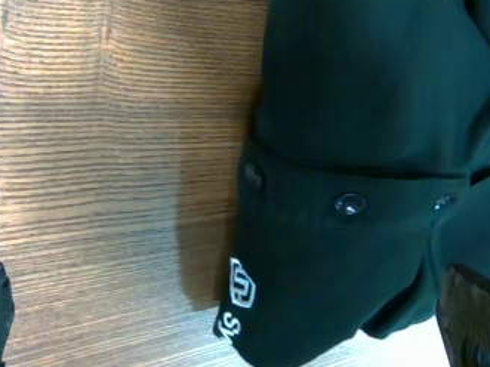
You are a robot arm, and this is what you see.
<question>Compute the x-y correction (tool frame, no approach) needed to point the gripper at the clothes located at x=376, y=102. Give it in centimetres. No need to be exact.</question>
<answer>Right by 5 centimeters, up by 0 centimeters</answer>
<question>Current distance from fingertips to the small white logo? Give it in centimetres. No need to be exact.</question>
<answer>Around 13 centimeters</answer>
